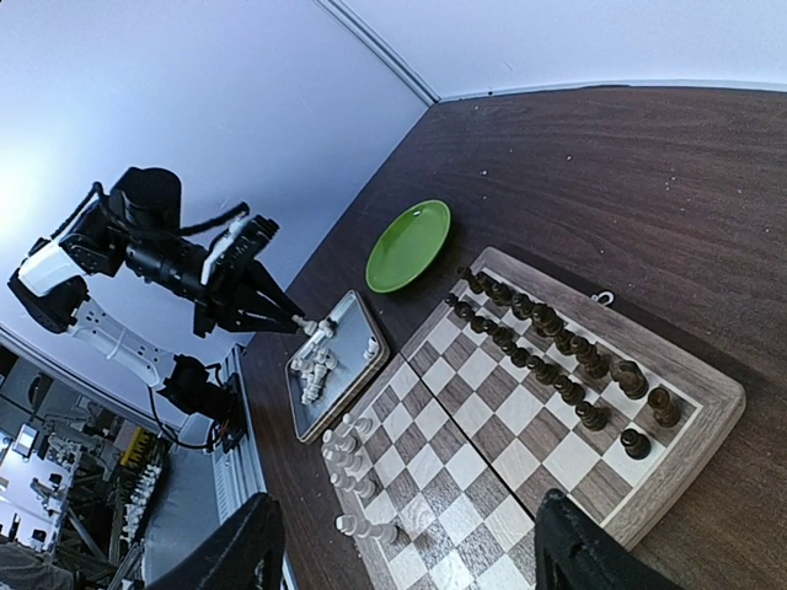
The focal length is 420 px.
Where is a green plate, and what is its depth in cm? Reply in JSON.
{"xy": [411, 242], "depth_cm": 57.6}
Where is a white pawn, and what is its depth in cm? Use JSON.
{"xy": [362, 424], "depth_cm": 40.1}
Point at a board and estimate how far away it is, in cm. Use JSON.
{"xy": [534, 448], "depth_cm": 26.4}
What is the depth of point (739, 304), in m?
0.223
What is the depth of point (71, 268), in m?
0.389
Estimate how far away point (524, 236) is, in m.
0.427
